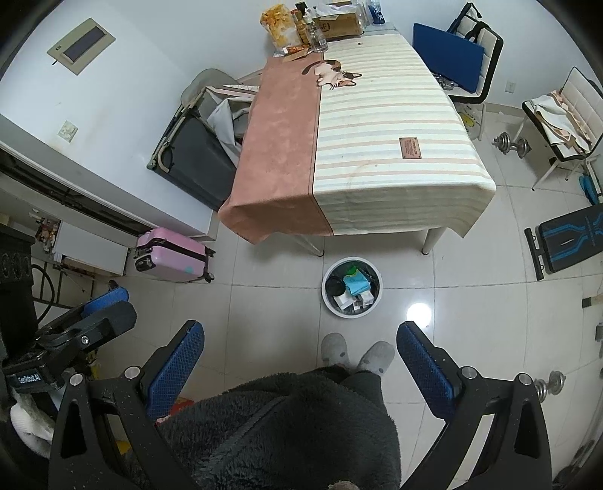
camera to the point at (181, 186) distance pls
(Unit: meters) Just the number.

1.225

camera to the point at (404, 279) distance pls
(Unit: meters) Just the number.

1.053

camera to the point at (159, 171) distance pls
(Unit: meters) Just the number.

1.071

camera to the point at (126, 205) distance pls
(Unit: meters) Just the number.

1.052

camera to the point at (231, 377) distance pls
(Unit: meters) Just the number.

1.241

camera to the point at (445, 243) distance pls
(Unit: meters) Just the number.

1.014

